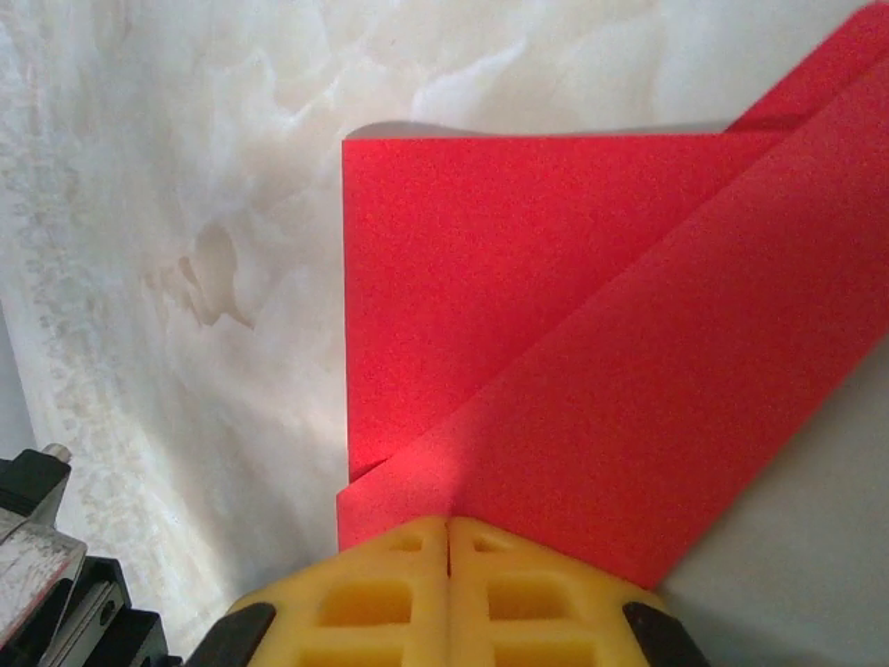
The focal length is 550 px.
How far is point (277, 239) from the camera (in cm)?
11.7
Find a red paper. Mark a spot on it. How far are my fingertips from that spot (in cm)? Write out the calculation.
Where the fingertips would meet: pixel (448, 546), depth ≈ 9.3 cm
Red paper: pixel (606, 448), depth ≈ 6.9 cm
Forward = object depth - fingertip depth = 6.9 - 9.3 = -2.4 cm
Right of the fingertips ≈ 2.0 cm
Down from the fingertips ≈ -2.2 cm
Distance = sqrt(forward^2 + right^2 + down^2) = sqrt((-2.4)^2 + 2.0^2 + (-2.2)^2) = 3.8 cm
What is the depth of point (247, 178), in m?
0.121
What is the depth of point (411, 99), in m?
0.081
